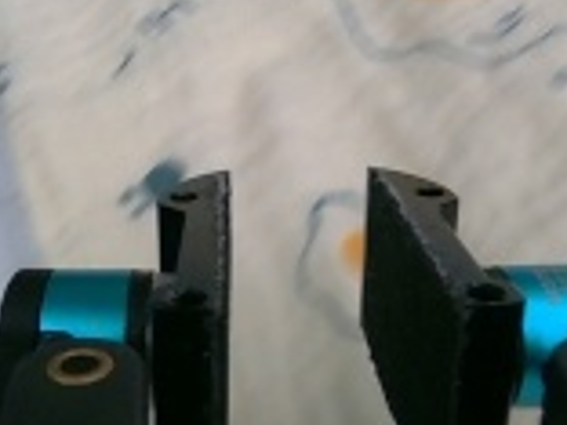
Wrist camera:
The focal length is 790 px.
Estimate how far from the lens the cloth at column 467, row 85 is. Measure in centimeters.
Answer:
About 17.2 centimeters
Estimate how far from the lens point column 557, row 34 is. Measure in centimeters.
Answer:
About 17.5 centimeters
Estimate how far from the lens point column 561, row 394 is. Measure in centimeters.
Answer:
About 7.1 centimeters
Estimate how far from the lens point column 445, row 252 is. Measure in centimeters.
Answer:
About 8.6 centimeters
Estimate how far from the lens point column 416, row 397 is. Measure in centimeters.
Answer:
About 8.9 centimeters
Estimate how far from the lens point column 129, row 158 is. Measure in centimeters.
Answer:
About 17.8 centimeters
